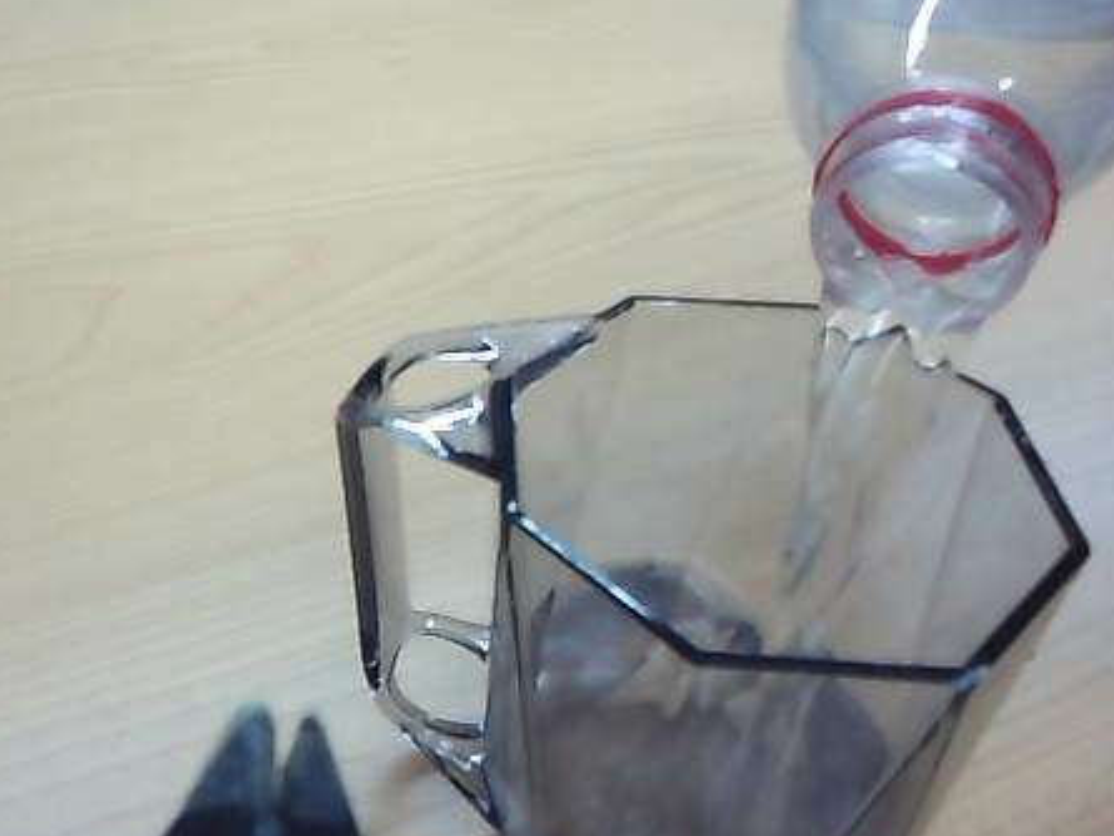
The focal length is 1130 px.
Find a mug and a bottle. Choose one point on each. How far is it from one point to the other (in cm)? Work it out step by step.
Mug: pixel (789, 544), depth ≈ 21.4 cm
Bottle: pixel (980, 43), depth ≈ 17.3 cm
Difference across the image ≈ 8.6 cm
Depth difference = 21.4 - 17.3 = 4.1 cm
Straight-line distance = sqrt(difference across the image^2 + depth difference^2) = sqrt(8.6^2 + 4.1^2) = 9.5 cm
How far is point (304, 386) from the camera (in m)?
0.338
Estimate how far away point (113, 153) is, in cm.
46.0
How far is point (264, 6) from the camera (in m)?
0.598
